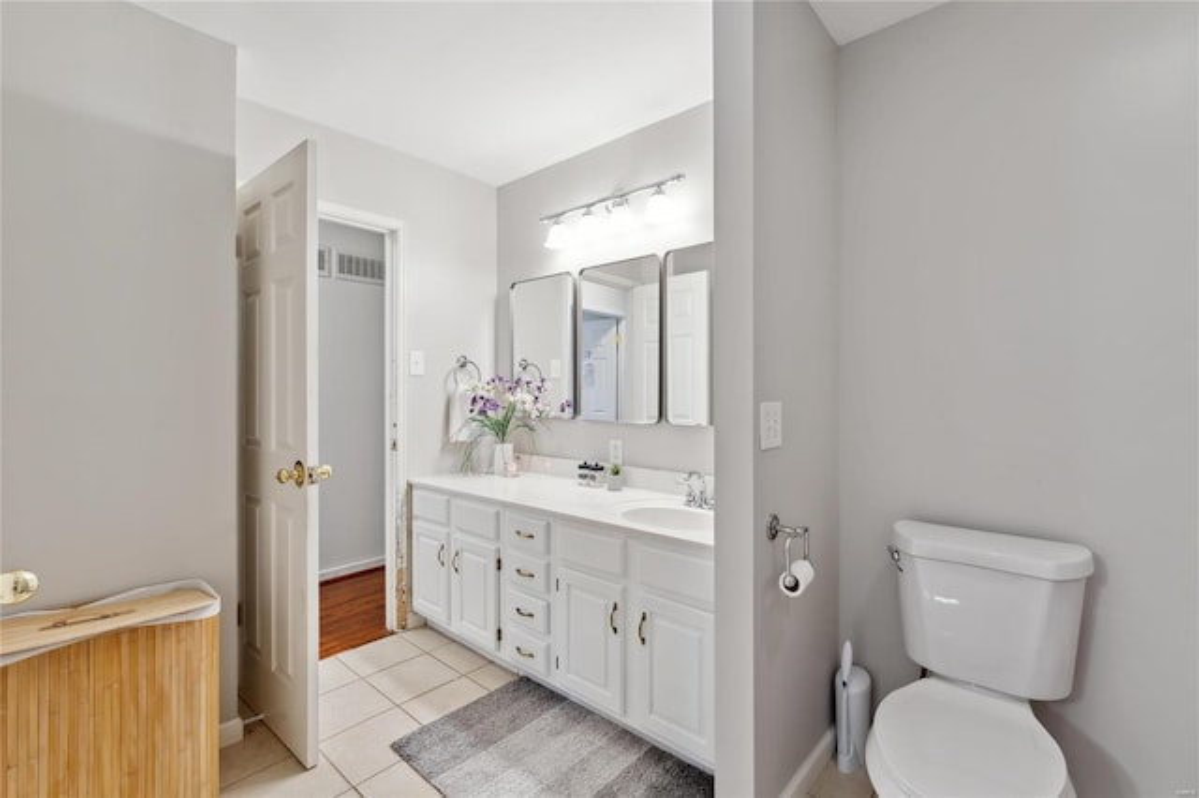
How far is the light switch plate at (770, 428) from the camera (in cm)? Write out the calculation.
Edge pixels: (770, 401), (770, 450)
Actual span ≈ 12.7 cm
Span in pixels = 450 - 401 = 49 px
Focal length ≈ 550 px
Distance from the camera = focal length · actual span / span in pixels = 550 · 12.7 / 49 = 142.6 cm
